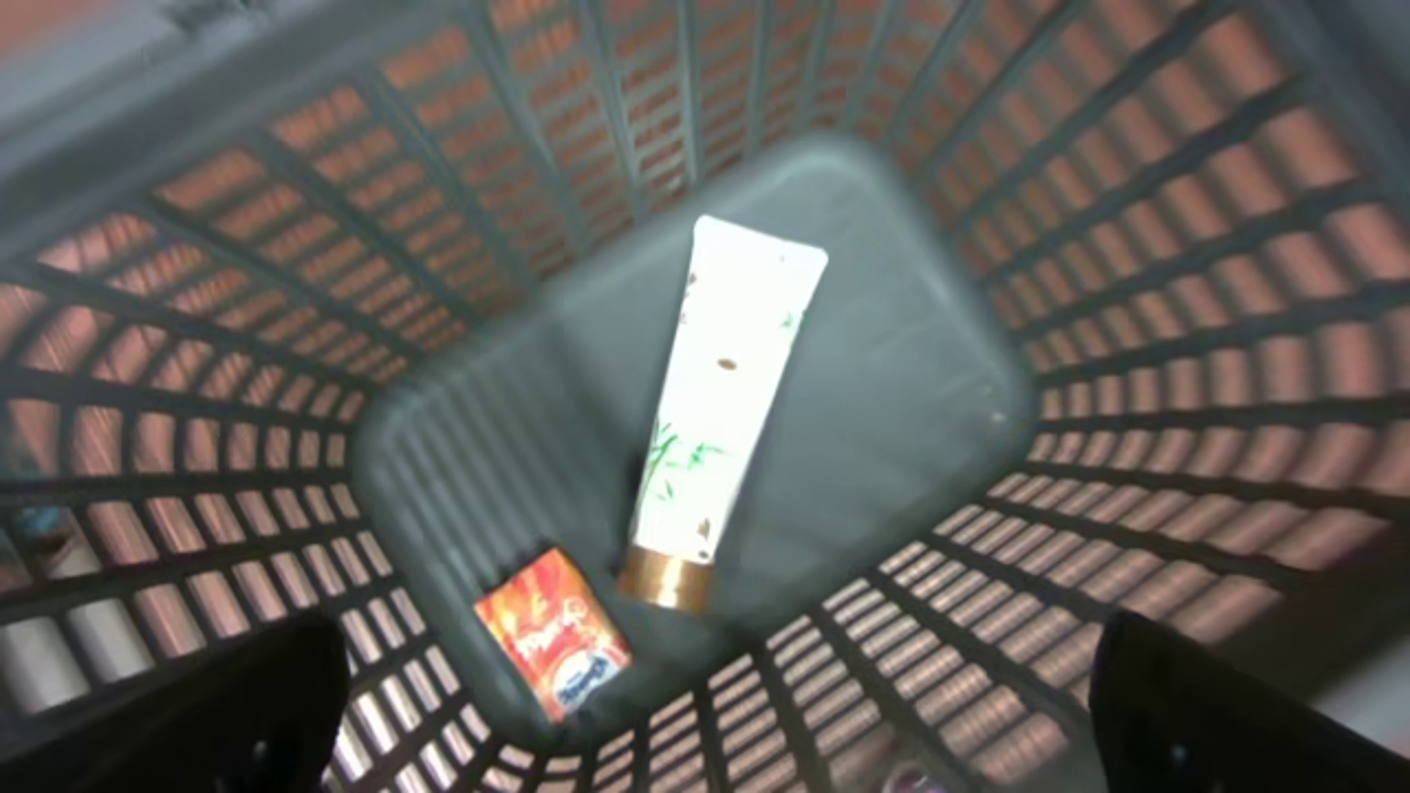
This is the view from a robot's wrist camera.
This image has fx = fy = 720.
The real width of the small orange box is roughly 5 centimetres.
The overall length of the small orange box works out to 7 centimetres.
